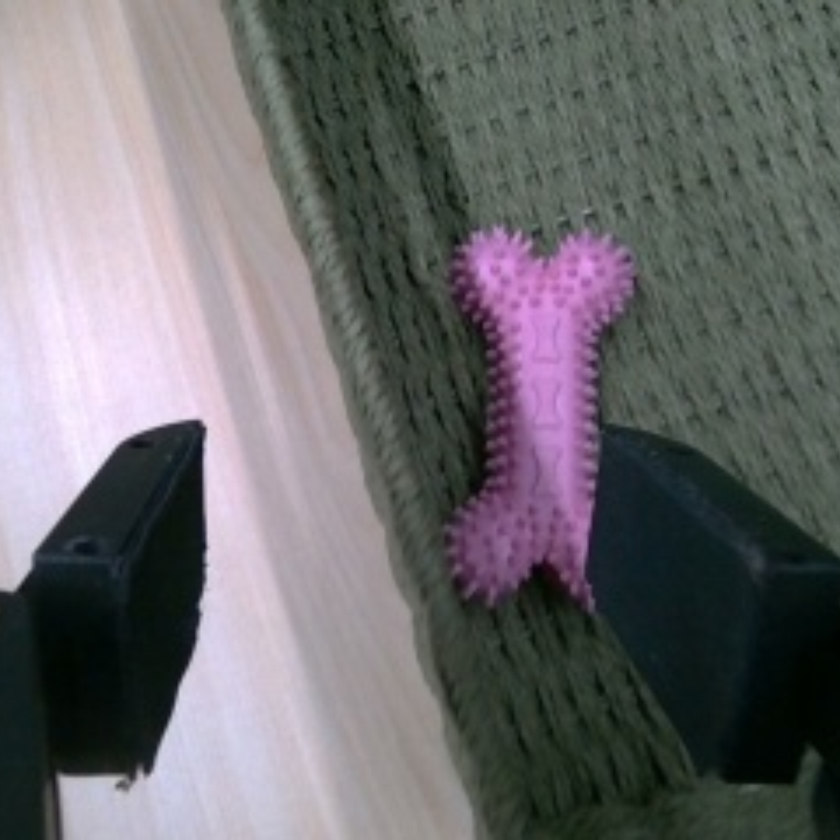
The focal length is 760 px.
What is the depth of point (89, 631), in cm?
7.0
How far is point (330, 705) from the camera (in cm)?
25.1
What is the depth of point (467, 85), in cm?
28.4
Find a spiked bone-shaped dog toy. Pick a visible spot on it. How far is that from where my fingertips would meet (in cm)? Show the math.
Where the fingertips would meet: at (384, 464), depth ≈ 11.2 cm
Spiked bone-shaped dog toy: at (540, 302), depth ≈ 23.5 cm
Ahead = object depth - fingertip depth = 23.5 - 11.2 = 12.3 cm
Right of the fingertips ≈ 5.8 cm
Down from the fingertips ≈ -4.3 cm
Straight-line distance = √(ahead² + right² + down²) = √(12.3² + 5.8² + (-4.3)²) = 14.3 cm
